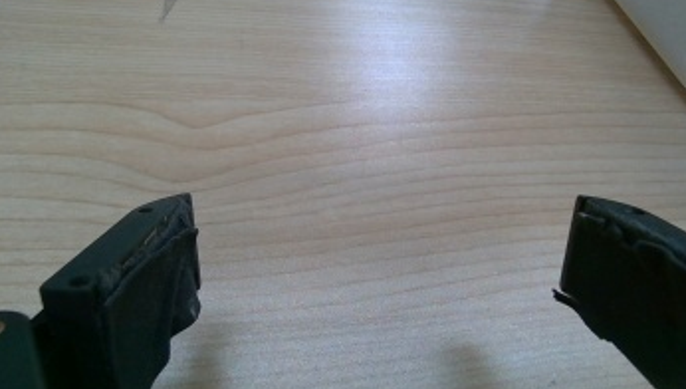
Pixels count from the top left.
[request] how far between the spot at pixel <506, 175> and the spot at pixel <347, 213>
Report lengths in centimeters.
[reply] 6.1 cm
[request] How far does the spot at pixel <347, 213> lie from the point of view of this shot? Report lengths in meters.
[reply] 0.136 m
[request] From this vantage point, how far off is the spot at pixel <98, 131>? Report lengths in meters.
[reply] 0.146 m
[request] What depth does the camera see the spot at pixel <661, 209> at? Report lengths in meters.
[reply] 0.152 m
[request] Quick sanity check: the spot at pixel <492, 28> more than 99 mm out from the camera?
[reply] Yep
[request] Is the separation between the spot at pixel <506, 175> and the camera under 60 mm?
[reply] Nope
